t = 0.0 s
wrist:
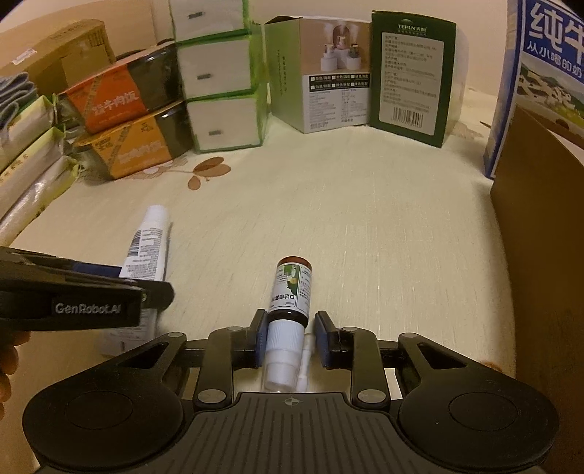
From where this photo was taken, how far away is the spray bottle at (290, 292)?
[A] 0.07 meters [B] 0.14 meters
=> [B]
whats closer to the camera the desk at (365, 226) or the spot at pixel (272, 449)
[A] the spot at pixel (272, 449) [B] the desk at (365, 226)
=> [A]
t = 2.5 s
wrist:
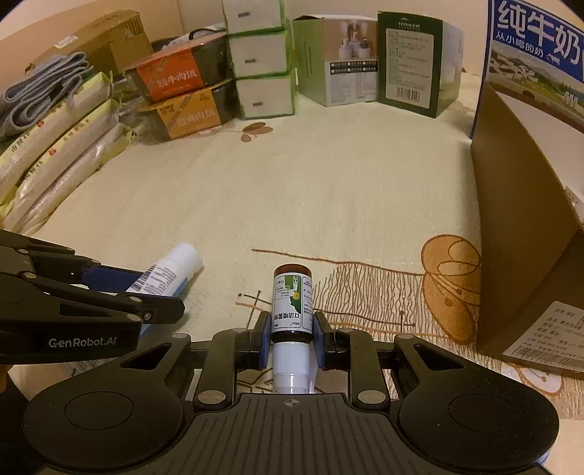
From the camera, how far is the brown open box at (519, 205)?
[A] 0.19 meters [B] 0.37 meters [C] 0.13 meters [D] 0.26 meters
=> [C]
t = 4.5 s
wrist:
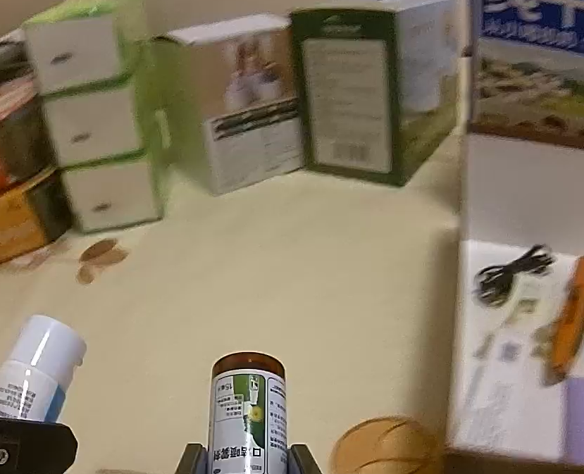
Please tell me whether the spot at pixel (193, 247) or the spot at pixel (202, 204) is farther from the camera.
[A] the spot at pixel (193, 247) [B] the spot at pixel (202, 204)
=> [B]
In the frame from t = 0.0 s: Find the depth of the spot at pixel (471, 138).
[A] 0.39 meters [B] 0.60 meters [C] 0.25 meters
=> [A]
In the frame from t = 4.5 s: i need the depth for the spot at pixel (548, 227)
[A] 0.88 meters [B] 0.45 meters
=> [B]
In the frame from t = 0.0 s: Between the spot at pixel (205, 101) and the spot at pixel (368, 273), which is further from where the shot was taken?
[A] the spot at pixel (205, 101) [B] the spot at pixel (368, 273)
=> [A]
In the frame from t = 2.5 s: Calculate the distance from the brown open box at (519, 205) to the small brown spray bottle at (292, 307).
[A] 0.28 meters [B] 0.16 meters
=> [B]
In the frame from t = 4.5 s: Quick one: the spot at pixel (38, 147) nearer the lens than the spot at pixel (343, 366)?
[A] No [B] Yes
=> [A]
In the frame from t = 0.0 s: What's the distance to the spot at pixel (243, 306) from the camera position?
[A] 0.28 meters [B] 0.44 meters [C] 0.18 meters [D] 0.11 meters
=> [C]
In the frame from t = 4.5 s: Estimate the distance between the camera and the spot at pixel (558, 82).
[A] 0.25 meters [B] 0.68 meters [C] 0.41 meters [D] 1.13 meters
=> [C]
